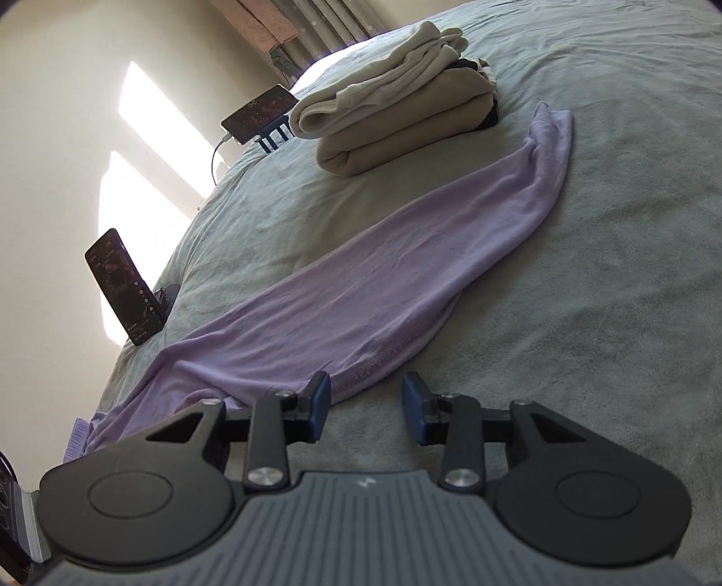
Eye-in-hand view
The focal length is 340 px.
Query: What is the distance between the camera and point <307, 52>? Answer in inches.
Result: 72.4
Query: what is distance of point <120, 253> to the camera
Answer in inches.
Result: 15.0
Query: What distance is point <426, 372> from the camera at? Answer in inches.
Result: 6.4
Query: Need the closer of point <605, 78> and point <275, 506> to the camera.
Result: point <275, 506>
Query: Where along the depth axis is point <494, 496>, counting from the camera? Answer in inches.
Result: 2.0
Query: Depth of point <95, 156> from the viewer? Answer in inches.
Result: 35.8
